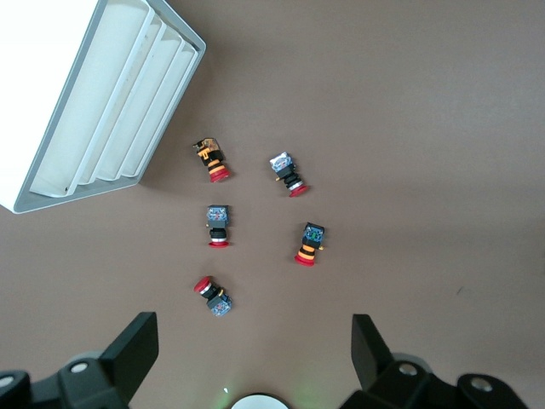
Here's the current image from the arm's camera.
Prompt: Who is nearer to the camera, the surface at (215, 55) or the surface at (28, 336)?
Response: the surface at (215, 55)

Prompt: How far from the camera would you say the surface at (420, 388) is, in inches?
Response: 3.8 inches

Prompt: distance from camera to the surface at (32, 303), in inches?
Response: 27.6 inches

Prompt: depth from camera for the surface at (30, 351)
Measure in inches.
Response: 28.5 inches

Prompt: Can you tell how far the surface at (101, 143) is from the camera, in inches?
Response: 17.7 inches

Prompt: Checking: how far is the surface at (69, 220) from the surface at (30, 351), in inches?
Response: 12.9 inches

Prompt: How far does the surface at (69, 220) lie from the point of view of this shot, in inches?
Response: 25.9 inches

